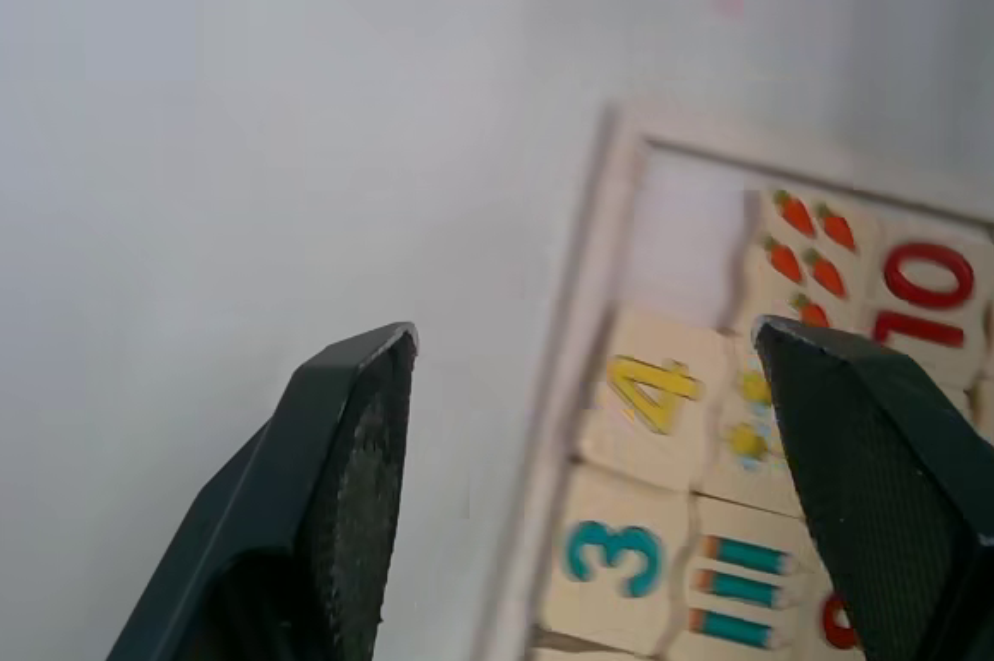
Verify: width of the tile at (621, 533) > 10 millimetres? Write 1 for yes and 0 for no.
1
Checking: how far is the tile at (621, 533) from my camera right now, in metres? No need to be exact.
0.15 metres
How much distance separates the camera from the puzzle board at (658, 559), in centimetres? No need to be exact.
15 centimetres
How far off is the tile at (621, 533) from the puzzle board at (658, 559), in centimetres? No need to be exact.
1 centimetre
